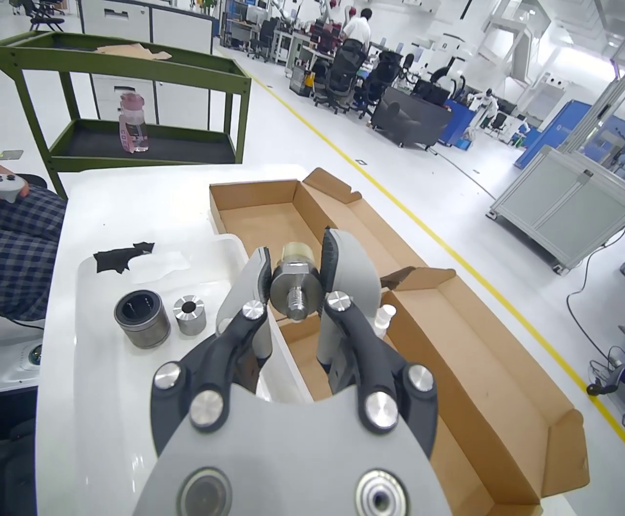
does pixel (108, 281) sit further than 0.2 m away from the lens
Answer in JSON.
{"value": true}
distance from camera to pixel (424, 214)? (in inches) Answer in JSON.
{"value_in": 78.6}
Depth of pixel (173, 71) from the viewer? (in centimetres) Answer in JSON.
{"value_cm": 63.3}
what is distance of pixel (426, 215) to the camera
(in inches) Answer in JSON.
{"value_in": 78.9}
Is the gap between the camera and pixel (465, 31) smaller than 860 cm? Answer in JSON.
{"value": true}
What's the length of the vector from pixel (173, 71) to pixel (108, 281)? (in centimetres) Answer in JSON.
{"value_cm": 64.7}
